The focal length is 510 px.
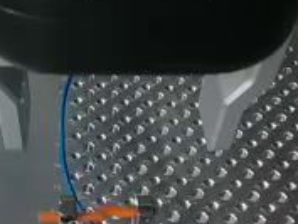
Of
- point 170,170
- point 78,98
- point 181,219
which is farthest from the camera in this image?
point 78,98

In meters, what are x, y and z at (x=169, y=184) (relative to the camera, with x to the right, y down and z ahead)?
(0.015, 0.054, 0.384)

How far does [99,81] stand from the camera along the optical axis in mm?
448

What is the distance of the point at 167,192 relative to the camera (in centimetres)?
38.1

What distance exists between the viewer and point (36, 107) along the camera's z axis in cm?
42.0

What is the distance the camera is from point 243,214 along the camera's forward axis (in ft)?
1.231

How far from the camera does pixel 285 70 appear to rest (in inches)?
19.45

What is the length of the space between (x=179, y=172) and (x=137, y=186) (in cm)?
3.6

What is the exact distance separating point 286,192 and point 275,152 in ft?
0.124

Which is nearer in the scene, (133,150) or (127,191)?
(127,191)

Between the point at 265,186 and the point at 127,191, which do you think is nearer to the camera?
the point at 127,191

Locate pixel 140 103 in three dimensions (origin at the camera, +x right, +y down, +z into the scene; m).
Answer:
(-0.007, -0.007, 0.437)

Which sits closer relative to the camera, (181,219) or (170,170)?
(181,219)

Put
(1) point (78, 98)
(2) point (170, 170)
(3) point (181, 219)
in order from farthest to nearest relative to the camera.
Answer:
(1) point (78, 98)
(2) point (170, 170)
(3) point (181, 219)

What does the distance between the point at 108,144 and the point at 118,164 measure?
0.068 feet

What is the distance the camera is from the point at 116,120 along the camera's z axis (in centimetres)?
42.0

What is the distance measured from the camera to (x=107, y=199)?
1.210 ft

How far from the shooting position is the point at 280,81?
48.0 centimetres

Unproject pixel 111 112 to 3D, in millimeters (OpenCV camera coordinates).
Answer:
(-31, 0, 429)

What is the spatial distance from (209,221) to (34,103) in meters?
0.171

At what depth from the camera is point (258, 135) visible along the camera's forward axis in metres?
0.434

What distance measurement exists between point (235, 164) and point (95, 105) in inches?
4.79
